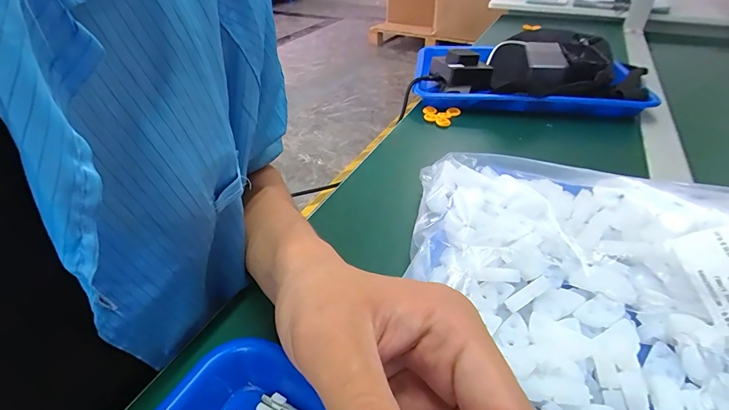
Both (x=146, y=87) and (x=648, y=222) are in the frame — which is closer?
(x=146, y=87)

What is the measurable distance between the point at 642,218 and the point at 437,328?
0.21 m

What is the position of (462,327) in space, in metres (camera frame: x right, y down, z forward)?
(0.034, 0.043, 0.130)

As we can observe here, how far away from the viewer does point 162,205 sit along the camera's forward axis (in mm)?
189

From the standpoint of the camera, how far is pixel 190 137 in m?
0.19

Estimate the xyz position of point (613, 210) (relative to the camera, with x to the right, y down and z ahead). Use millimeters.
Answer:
(190, 4, 282)

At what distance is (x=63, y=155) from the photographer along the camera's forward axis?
133 millimetres

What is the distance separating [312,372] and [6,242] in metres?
0.12

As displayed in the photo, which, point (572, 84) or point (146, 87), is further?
point (572, 84)

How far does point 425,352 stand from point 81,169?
145 mm

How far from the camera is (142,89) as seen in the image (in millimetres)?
168

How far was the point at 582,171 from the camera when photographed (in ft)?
0.93

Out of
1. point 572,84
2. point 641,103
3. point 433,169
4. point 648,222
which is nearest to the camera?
point 648,222

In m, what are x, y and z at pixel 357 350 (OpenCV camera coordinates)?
(-0.002, 0.047, 0.120)

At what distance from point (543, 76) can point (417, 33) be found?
239.3 centimetres

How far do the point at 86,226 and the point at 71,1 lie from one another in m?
0.08

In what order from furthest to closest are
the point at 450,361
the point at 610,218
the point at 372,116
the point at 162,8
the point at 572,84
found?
the point at 372,116
the point at 572,84
the point at 610,218
the point at 162,8
the point at 450,361

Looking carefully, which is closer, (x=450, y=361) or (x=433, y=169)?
(x=450, y=361)

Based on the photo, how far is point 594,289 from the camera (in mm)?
254

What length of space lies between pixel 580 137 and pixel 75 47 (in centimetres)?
51.9

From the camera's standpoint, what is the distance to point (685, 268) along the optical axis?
218 millimetres

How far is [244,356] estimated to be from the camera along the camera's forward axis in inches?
8.74

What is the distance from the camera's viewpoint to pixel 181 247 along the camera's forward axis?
0.20 meters
